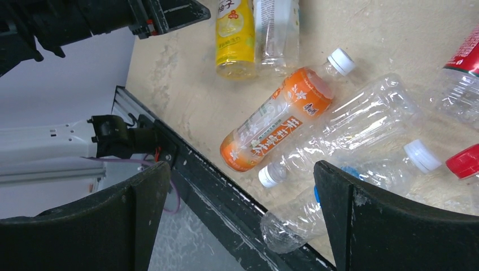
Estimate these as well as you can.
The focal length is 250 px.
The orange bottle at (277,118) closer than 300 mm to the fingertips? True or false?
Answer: true
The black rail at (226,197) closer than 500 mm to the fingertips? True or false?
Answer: true
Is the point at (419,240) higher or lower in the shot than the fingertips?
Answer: lower
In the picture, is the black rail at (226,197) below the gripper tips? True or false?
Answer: true
